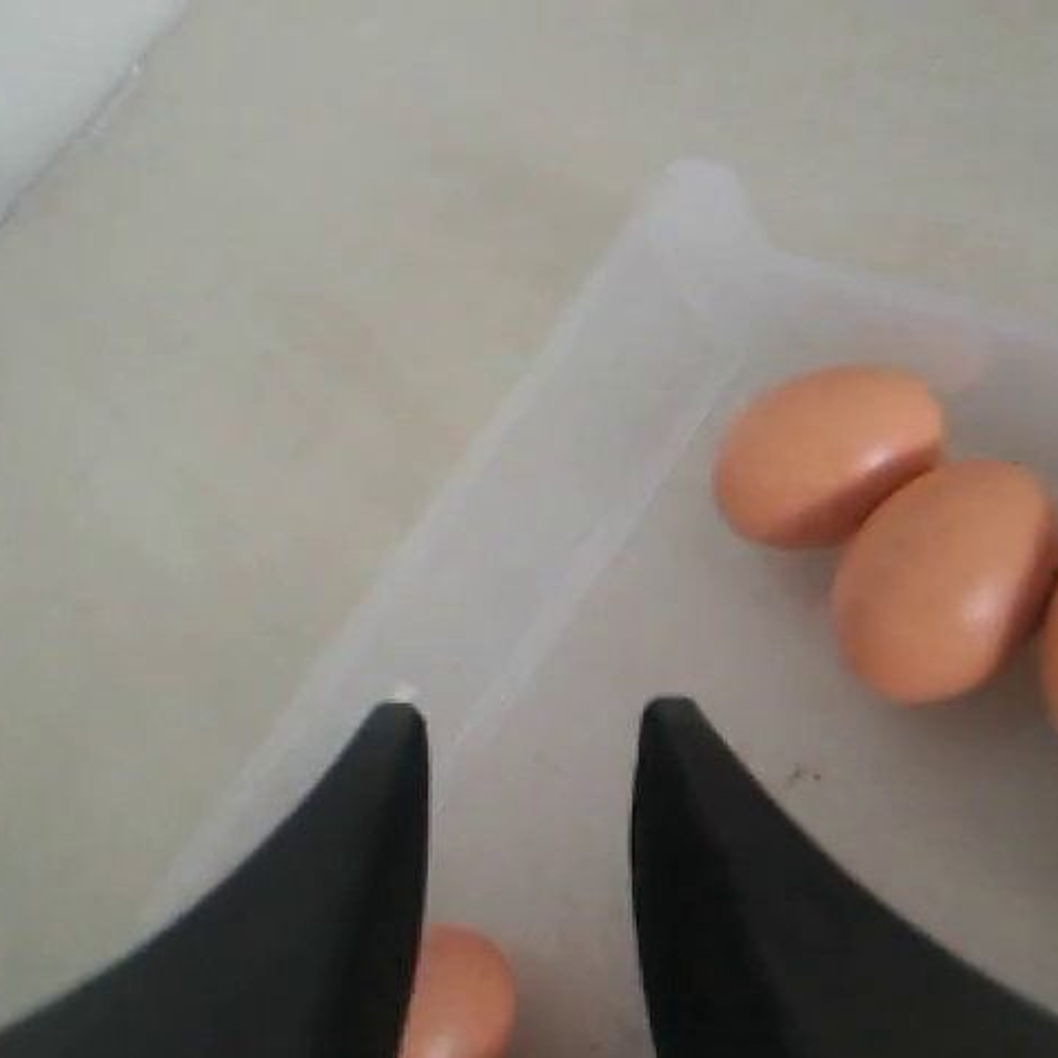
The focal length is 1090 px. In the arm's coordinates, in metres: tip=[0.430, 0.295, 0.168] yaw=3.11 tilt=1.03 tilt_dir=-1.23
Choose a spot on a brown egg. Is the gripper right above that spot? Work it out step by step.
Brown egg: at (830, 442)
Going straight down, the gripper lands at: (907, 989)
Error right in the picture ~ 0.013 m (measured parallel to the ground, though from here the point appears left of the landing spot)
Error up in the picture ~ 0.112 m
Picture right, in the arm's axes = (cos(yaw), sin(yaw)) = (cos(3.11), sin(3.11)) = (-1.000, 0.032)
Picture up, in the arm's axes = (-sin(yaw), cos(yaw)) = (-0.032, -1.000)
Move = error right * picture right + error up * picture up = 0.013 * (-1.000, 0.032) + 0.112 * (-0.032, -1.000) = (-0.017, -0.112) m
New position = tip + move = (0.430, 0.295) + (-0.017, -0.112) = (0.413, 0.183) m
Distance to move = sqrt((-0.017)**2 + (-0.112)**2) = 0.113 m
Lined up (within 0.02 m)? 0.113 >= 0.02, so no
